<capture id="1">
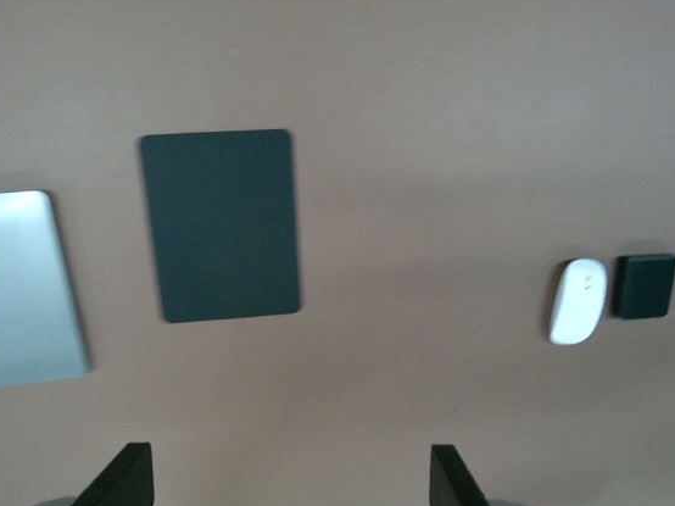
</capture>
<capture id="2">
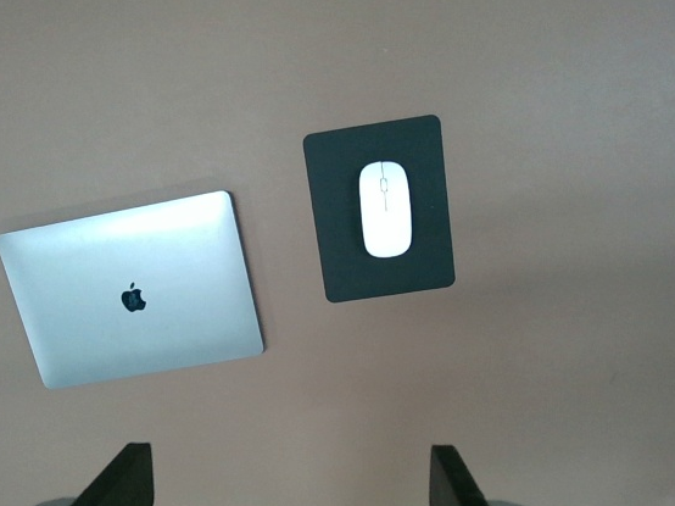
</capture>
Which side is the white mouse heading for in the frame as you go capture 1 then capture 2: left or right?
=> left
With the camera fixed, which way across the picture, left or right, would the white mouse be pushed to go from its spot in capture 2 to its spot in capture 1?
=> right
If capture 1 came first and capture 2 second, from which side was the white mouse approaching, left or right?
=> right
